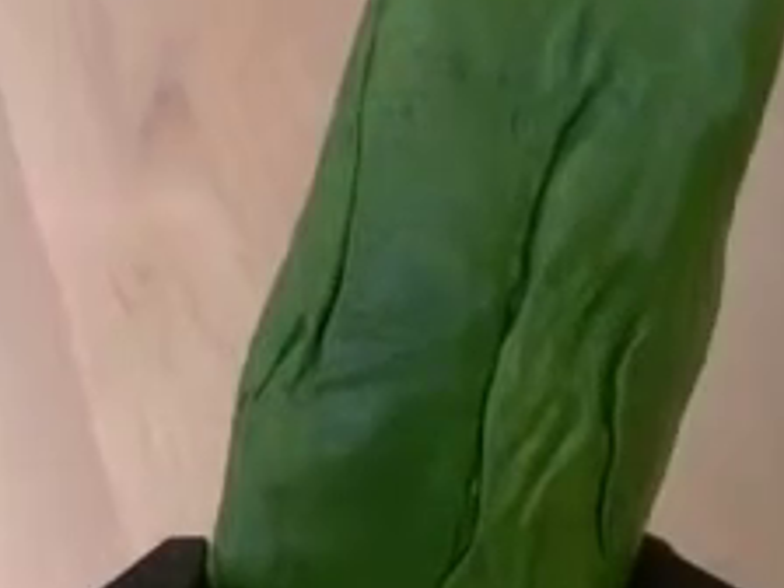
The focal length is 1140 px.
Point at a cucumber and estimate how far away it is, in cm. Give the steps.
Position in the image: (481, 341)
Edges: (269, 304), (672, 434)
Apparent size = √((672 − 269)² + (434 − 304)²) = 423 px
True size ≈ 3.5 cm
Depth = focal length × true size / apparent size = 1140 × 3.5 / 423 = 9.4 cm
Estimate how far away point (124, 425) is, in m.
0.221
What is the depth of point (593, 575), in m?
0.092
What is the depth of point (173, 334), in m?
0.212
